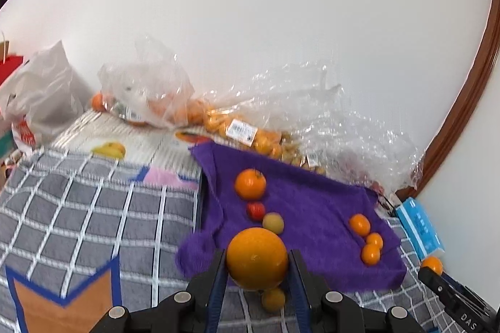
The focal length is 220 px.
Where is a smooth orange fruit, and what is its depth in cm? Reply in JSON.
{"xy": [257, 261], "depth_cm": 10.3}
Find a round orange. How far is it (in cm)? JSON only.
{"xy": [360, 224], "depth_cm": 34.5}
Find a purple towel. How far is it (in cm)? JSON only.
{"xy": [315, 206], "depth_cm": 37.1}
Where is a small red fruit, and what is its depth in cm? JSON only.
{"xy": [255, 209], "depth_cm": 27.2}
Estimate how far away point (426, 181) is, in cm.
62.3
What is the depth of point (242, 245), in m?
0.106
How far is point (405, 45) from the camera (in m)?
0.377
